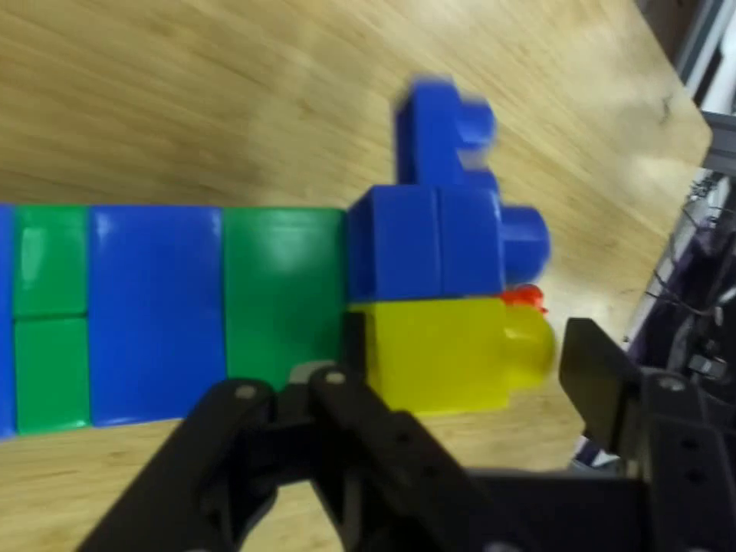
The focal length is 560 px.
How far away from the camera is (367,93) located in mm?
314

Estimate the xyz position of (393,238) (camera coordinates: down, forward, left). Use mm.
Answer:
(-11, 162, -7)

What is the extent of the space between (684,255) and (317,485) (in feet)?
3.219

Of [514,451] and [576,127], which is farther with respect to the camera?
[514,451]

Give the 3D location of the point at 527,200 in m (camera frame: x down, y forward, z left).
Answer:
(-0.065, 0.481, -0.136)

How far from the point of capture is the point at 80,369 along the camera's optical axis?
15.4 centimetres

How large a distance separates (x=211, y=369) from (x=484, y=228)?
0.301ft

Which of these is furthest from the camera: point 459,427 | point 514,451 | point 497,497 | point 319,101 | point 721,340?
point 721,340

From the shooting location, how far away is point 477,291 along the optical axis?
164mm

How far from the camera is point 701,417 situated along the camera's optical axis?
0.362 ft

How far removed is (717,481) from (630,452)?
3.9cm

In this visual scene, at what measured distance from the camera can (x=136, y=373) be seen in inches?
6.30

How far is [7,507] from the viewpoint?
243mm

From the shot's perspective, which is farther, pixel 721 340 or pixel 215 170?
pixel 721 340

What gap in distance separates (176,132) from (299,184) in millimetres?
75

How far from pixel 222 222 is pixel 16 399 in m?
0.073

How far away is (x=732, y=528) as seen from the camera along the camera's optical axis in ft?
0.244

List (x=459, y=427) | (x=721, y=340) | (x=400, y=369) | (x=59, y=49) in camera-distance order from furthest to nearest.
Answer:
(x=721, y=340) > (x=459, y=427) > (x=59, y=49) > (x=400, y=369)

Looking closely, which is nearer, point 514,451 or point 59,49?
point 59,49

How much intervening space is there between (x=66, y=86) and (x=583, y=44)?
0.399 m

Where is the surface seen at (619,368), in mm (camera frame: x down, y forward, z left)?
(22, 133, -60)

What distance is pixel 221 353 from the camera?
16.8 cm

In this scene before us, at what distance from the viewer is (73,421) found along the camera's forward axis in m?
0.155
